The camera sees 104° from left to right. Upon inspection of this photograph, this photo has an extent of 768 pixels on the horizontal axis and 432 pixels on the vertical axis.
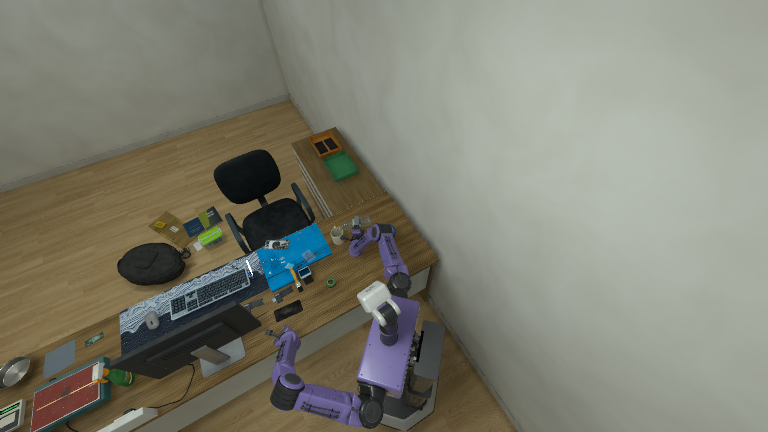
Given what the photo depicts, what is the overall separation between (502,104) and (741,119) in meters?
0.531

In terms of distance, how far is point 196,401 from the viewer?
165.8 cm

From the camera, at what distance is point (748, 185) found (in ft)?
1.759

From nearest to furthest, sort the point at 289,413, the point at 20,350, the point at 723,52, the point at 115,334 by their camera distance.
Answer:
the point at 723,52 < the point at 115,334 < the point at 289,413 < the point at 20,350

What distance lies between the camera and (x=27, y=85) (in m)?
2.880

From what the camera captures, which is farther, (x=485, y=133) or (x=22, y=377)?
(x=22, y=377)

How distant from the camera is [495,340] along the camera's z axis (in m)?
1.724

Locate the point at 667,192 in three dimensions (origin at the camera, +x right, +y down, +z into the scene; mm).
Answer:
(608, -50, 652)

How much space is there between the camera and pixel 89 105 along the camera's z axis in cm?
321.7

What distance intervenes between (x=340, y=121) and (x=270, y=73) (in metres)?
1.982

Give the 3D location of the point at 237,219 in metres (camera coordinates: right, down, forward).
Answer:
(-1.474, 0.035, 3.058)

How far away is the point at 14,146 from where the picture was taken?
3.145 meters

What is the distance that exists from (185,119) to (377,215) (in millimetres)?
3186

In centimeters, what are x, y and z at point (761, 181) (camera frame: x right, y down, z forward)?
(64.6, -5.9, 52.0)

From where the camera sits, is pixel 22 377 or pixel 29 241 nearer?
pixel 22 377

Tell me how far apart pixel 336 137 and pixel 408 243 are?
4.082ft

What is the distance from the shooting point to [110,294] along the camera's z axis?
2.621 metres

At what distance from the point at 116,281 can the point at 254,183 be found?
1.629 meters

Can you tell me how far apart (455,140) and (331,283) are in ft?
3.610

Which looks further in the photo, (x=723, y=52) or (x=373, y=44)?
(x=373, y=44)

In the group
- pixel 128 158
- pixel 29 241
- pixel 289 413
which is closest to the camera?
pixel 289 413

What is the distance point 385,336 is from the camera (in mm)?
1037

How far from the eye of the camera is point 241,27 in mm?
3409
